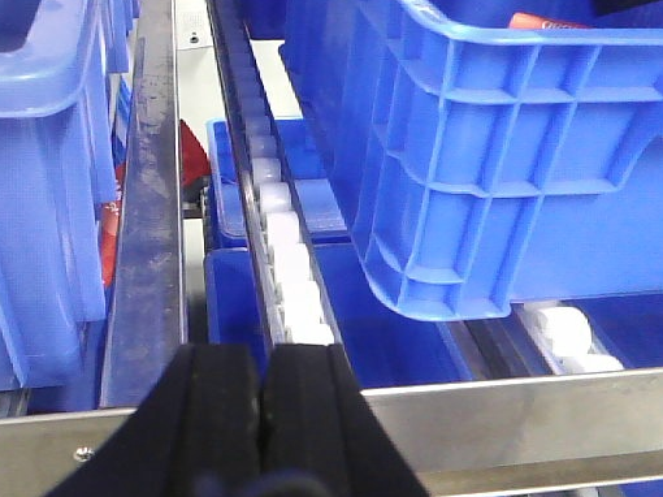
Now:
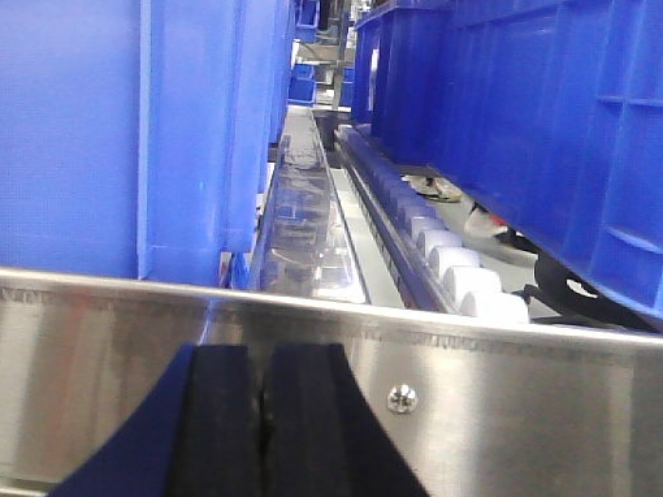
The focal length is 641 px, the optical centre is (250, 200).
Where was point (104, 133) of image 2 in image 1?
[44, 320]
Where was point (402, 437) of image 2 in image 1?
hidden
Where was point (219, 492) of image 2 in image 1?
on the gripper
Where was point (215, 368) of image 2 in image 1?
on the gripper
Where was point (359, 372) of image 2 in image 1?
hidden
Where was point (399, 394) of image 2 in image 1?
hidden
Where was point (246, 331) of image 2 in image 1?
hidden
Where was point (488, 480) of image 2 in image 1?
hidden
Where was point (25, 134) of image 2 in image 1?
out of view
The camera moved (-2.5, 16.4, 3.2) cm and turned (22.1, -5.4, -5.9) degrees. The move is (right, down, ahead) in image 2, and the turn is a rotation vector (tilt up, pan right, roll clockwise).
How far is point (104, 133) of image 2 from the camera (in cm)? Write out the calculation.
Same point in image 1: (44, 320)
Lens distortion: small
Without the rotation = (44, 320) rotated by (-22.1, 5.4, 5.9) degrees = (56, 579)
Parallax in y = 579 − 133 = 446 px
Pixels from centre = 579 − 200 = 379 px
Depth = (focal length × move down − pixels from centre × move ahead) ÷ parallax = (641 × 16.4 − 379 × 3.2) ÷ 446 = (10512.4 − 1212.8) ÷ 446 = 9299.6 ÷ 446 = 20.9 cm
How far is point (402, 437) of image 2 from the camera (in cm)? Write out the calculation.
Same point in image 1: hidden, so can't triangulate
Estimated depth ≈ 21.1 cm
